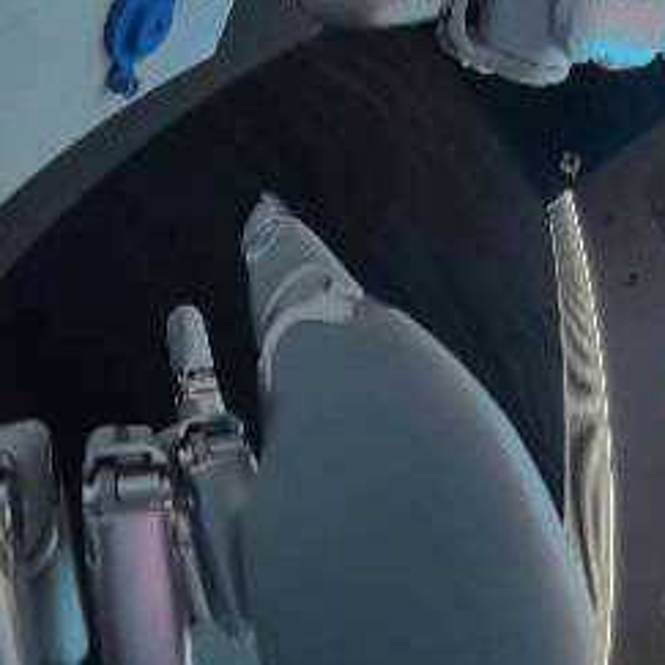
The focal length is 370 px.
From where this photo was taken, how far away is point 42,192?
It's roughly 0.242 meters from the lens.
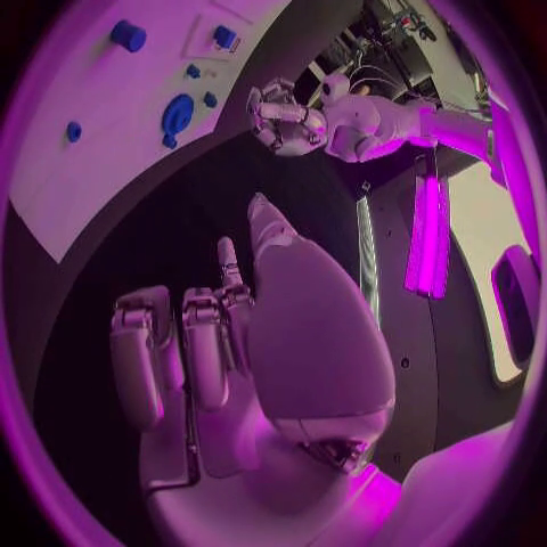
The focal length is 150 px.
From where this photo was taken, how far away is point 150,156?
It's roughly 0.188 meters from the lens.
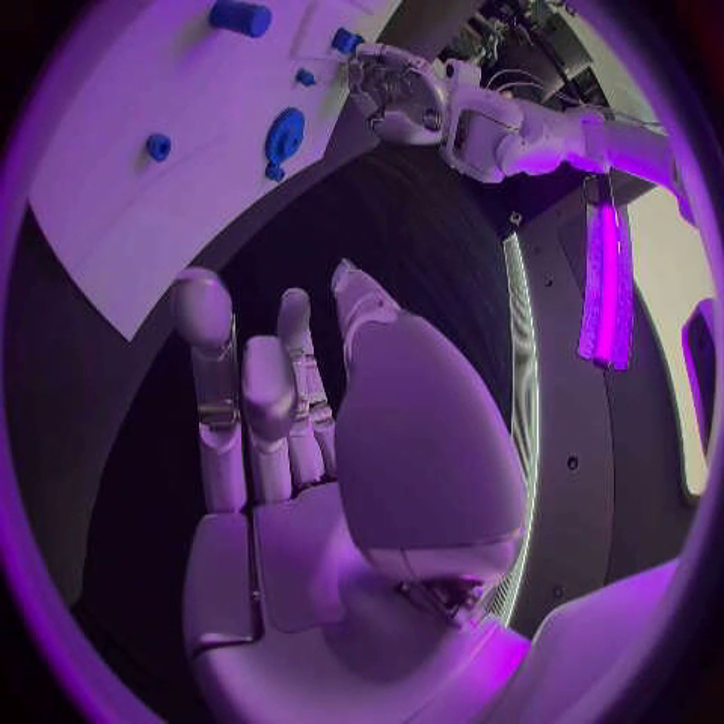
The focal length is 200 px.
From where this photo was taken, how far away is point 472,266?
It's roughly 1.376 meters from the lens.
